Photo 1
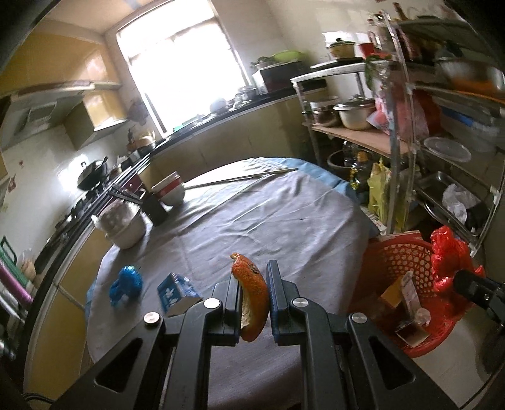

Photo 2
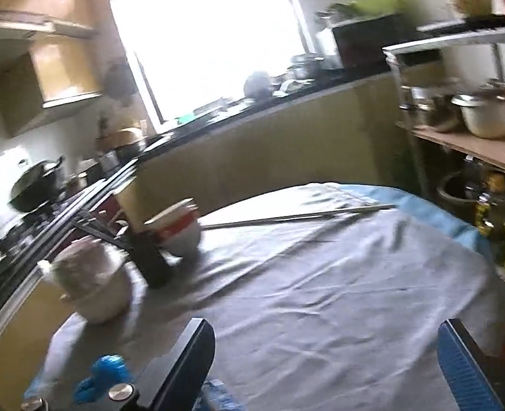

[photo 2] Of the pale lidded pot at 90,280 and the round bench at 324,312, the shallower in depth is the round bench.
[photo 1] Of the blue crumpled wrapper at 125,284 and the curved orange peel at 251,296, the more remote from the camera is the blue crumpled wrapper.
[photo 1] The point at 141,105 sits 165.3 cm from the camera.
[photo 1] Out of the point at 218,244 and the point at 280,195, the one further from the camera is the point at 280,195.
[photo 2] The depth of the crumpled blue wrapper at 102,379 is 39.0 cm.
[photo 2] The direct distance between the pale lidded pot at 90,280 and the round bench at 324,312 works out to 45.9 cm.
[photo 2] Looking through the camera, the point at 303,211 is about 72.3 cm away.
